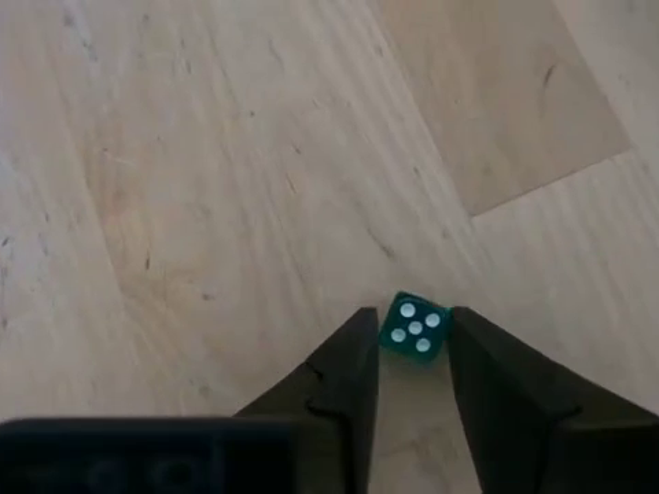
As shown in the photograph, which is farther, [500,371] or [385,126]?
[385,126]

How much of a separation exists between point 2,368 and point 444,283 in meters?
0.12

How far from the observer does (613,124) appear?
11.0 centimetres

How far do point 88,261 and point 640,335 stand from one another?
14.1 cm

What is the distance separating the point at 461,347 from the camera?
3.54 inches

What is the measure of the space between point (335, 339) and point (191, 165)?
6.9cm

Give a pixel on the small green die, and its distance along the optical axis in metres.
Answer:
[413,330], 0.105 metres

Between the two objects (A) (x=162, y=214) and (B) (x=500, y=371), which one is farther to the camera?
(A) (x=162, y=214)

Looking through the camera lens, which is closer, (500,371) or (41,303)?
(500,371)

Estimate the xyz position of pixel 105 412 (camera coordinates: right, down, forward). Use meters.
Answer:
(-0.056, 0.041, 0.116)

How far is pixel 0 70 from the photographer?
137 mm

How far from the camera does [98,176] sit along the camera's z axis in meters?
0.13

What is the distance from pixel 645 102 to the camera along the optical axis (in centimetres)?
11.0

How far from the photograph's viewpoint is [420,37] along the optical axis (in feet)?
0.40

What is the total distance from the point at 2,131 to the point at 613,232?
0.17m

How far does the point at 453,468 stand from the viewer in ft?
0.34

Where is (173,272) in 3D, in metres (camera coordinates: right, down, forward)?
(-0.040, 0.007, 0.120)

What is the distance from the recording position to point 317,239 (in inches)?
4.56
